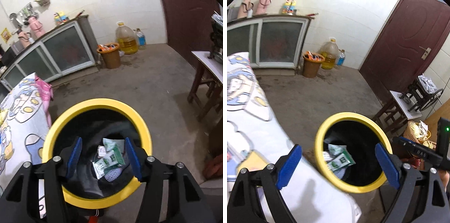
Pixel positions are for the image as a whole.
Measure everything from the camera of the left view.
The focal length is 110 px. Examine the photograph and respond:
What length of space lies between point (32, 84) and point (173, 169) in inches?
29.32

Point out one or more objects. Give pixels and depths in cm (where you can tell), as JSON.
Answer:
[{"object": "cartoon cloth", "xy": [23, 120], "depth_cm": 28.4}, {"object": "yellowish crumpled scrap", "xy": [1, 115]}, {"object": "orange bucket", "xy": [110, 55], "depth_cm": 107.7}]

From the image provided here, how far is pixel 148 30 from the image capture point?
122.3 centimetres

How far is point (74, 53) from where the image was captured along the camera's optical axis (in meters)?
1.045

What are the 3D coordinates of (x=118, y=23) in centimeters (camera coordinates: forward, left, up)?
(108.3, -12.2, 120.8)

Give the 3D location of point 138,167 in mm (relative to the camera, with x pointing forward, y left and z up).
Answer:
(72, -22, -44)

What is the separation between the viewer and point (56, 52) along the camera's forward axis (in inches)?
38.88

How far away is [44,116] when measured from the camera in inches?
15.83

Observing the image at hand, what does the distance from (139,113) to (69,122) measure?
1.967 feet

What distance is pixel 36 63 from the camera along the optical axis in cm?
102.7

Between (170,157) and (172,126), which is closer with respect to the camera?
(170,157)

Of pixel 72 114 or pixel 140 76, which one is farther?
pixel 140 76

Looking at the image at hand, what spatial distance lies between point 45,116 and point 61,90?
97.3cm

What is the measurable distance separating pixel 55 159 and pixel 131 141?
77mm

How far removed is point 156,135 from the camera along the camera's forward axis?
0.659 metres

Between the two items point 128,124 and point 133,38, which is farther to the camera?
point 133,38

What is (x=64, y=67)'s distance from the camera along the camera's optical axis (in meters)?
1.180

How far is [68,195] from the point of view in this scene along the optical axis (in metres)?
0.157
